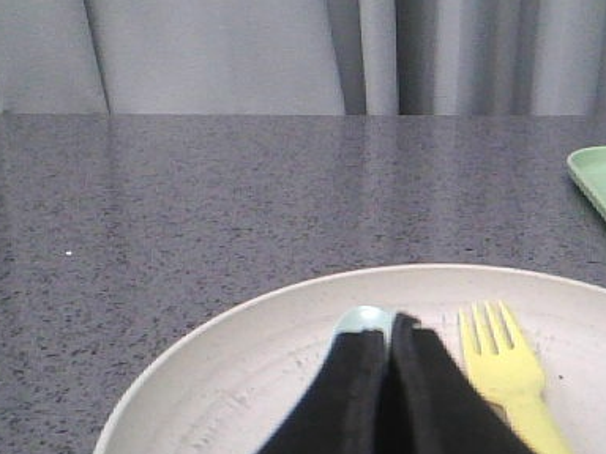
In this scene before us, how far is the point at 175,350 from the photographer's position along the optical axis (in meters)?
0.258

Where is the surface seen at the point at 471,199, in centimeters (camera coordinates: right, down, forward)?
(10.0, -1.6, 45.3)

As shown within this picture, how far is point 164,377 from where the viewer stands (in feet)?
0.825

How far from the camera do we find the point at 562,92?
629 millimetres

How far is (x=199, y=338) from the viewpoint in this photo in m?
0.268

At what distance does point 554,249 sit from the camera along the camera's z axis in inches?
15.00

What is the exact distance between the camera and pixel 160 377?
0.250 meters

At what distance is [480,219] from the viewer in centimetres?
42.2

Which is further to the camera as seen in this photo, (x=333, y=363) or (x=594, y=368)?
(x=594, y=368)

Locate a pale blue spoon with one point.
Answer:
(357, 319)

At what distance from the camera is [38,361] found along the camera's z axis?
1.012 ft

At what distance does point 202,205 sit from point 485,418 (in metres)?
0.378

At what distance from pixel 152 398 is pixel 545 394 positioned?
5.22 inches

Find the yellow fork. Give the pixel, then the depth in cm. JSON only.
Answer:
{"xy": [508, 363], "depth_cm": 27.3}

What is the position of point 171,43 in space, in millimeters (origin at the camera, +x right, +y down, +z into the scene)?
(-105, -148, 636)

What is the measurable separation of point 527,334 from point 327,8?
0.406 metres

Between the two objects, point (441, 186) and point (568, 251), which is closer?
point (568, 251)

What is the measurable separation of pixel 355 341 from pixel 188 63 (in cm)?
55.8

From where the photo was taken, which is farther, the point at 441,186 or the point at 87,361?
the point at 441,186
